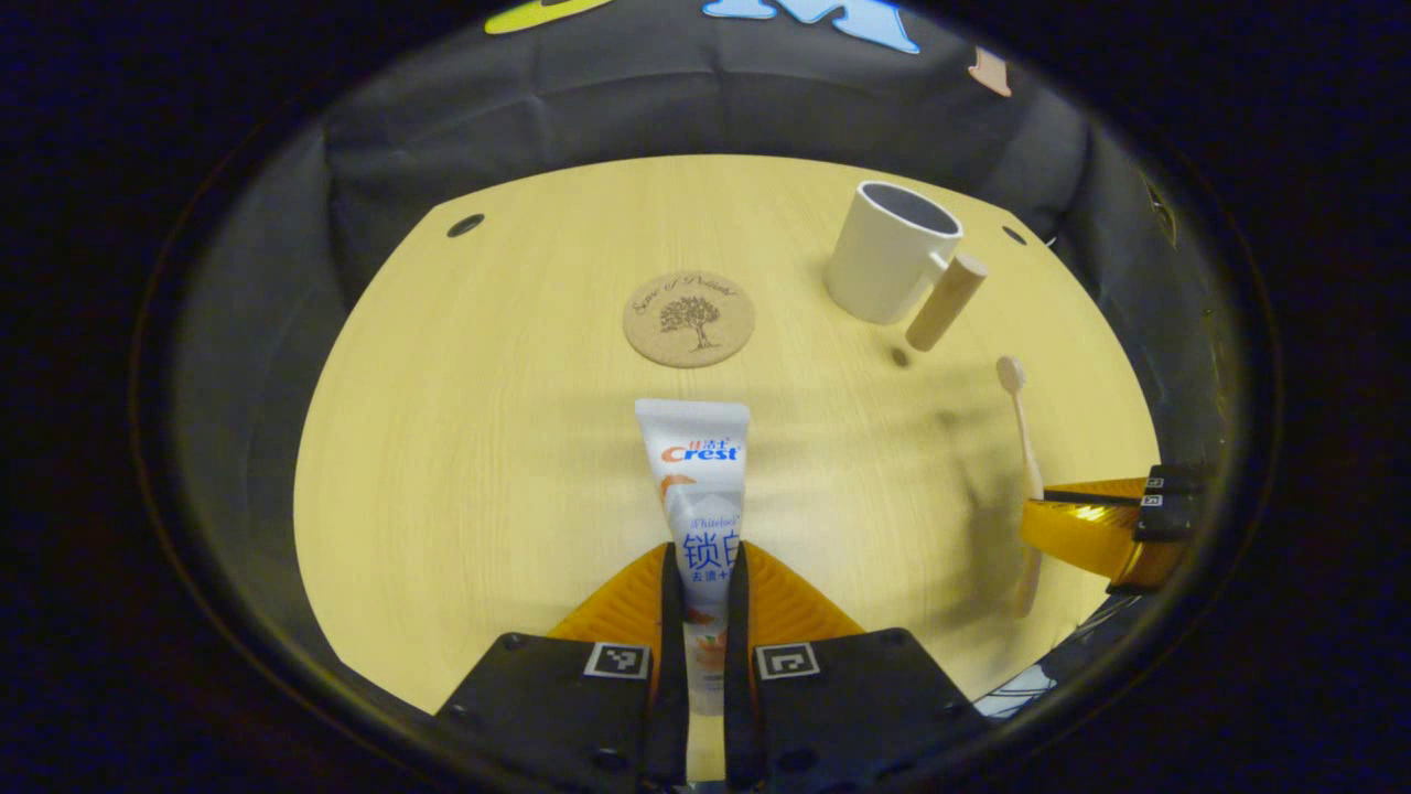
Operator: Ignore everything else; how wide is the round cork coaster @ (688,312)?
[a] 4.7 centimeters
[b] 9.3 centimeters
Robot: [b]
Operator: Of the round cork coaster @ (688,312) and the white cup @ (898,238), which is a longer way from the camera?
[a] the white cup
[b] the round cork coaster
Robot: [b]
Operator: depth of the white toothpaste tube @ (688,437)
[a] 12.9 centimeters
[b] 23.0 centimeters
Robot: [a]
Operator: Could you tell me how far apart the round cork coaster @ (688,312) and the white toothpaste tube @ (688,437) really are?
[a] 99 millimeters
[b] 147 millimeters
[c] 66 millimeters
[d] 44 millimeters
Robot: [b]
